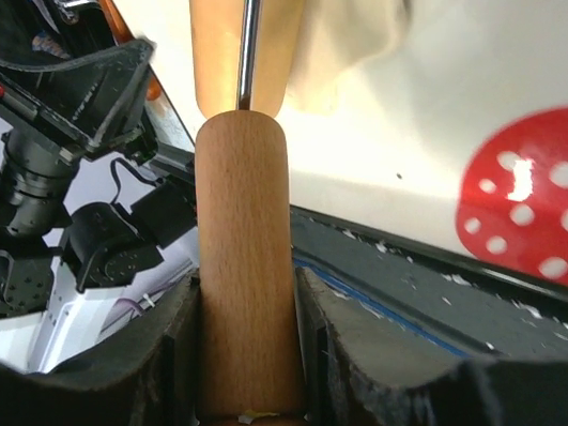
Query: Which of the spot at (433, 158) and the spot at (311, 411) is at the greater distance from the camera? Answer in a sentence.
Result: Ranking the spot at (433, 158) and the spot at (311, 411) by depth, the farther comes out as the spot at (433, 158).
Query: How far would I have to move to get from the spot at (267, 269) to the spot at (311, 411) in a straight line, in mm? Answer in a sentence.
Result: Between the spot at (267, 269) and the spot at (311, 411), the distance is 36mm.
Query: the depth at the spot at (267, 269), in mm? Answer in a sentence.
Result: The spot at (267, 269) has a depth from the camera of 120mm.
Query: Please report the distance between the lens and the spot at (41, 126). (in mm) Tell me briefly.
Result: The scene depth at the spot at (41, 126) is 328mm.
Query: Order the spot at (241, 117) and the spot at (500, 201) by distance to the camera: which is closest? Answer in a sentence.
Result: Out of the spot at (241, 117) and the spot at (500, 201), closest to the camera is the spot at (241, 117).
Query: Tell me the distance from the viewpoint to the spot at (425, 153). (in mm) Answer in a sentence.
Result: The distance between the lens and the spot at (425, 153) is 178mm.
